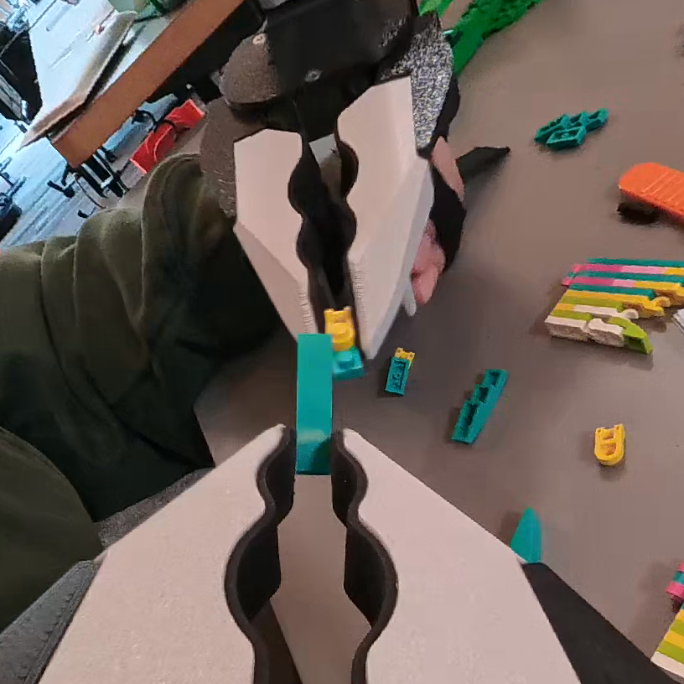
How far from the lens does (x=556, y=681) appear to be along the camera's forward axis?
0.235ft

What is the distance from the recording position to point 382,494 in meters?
0.11

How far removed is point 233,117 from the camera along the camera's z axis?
272 mm

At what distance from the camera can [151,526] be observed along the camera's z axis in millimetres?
98

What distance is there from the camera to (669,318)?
0.24 meters

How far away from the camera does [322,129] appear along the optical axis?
27.0cm

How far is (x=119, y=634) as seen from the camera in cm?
7.7

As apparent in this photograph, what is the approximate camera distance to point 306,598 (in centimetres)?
24.4
